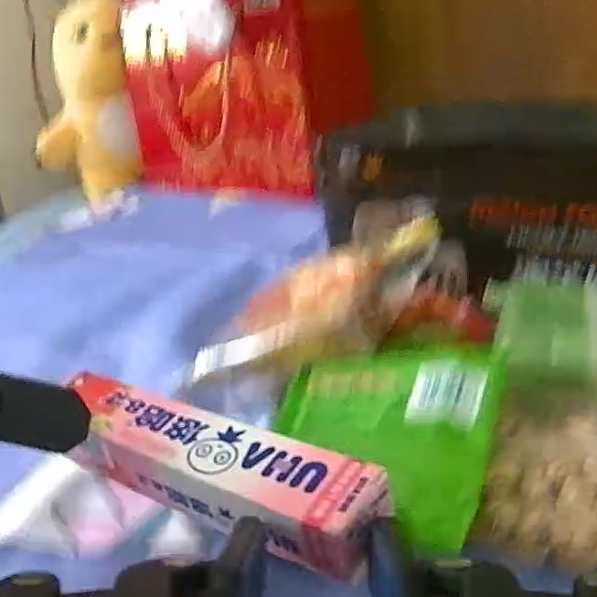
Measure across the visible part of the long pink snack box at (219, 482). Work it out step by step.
Physical span ≈ 2.6 cm
Opposite edges: (206, 524), (240, 422)
Apparent span = √((240 - 206)² + (524 - 422)²) = 108 px
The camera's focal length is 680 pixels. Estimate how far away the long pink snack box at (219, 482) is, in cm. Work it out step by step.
Distance = focal length · physical span / apparent span = 680 · 2.6 / 108 = 16.4 cm
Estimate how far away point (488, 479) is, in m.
0.19
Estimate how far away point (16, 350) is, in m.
0.39
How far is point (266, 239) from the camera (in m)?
0.46
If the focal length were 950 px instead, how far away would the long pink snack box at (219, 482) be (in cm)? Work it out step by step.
Distance = focal length · physical span / apparent span = 950 · 2.6 / 108 = 22.9 cm
